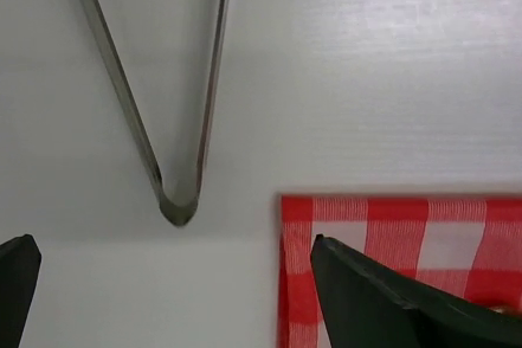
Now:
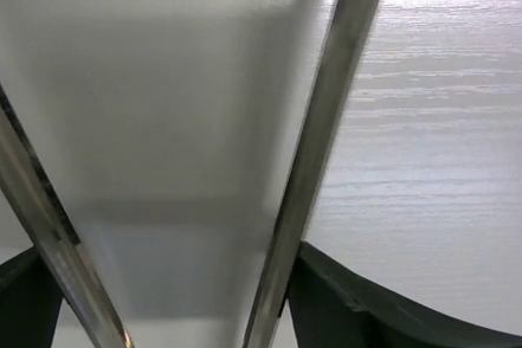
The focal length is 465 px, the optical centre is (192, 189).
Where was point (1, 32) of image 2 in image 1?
out of view
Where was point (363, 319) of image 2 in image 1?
on the gripper
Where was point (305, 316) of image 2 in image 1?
on the gripper
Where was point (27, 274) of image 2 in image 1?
on the gripper
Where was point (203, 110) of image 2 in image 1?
out of view
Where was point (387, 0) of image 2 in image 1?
out of view
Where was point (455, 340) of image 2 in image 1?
on the gripper
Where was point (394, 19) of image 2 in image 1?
out of view
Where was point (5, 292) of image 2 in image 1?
on the gripper
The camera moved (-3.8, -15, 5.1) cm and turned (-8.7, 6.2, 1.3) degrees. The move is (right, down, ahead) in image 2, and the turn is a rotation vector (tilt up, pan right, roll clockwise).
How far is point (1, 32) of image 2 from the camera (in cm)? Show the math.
In image 1: out of view, so can't triangulate
Depth by eye ≈ 11.4 cm
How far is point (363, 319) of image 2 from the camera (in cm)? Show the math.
In image 1: it moves with the camera, so can't triangulate
Depth by eye ≈ 8.2 cm
